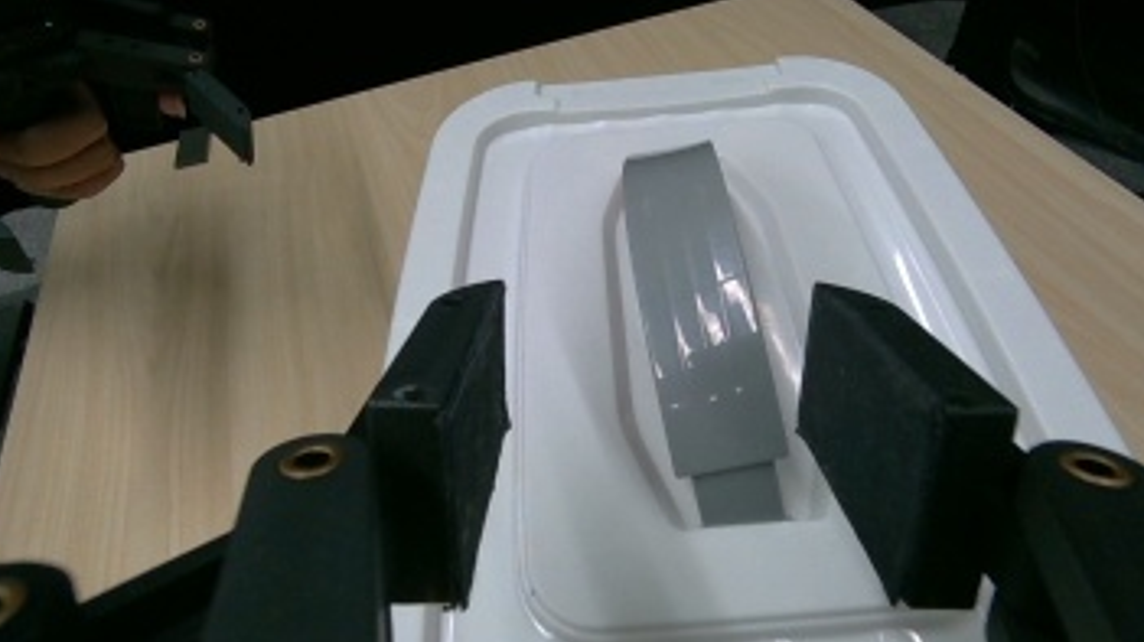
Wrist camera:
Prompt: Point to the white lid, then give the depth in mm.
Response: (523, 236), 218 millimeters

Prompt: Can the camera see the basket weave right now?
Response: No.

Prompt: The grey handle length? Roughly is fine. Answer in a sentence.
Response: The span of the grey handle along its longest direction is 92 millimeters.

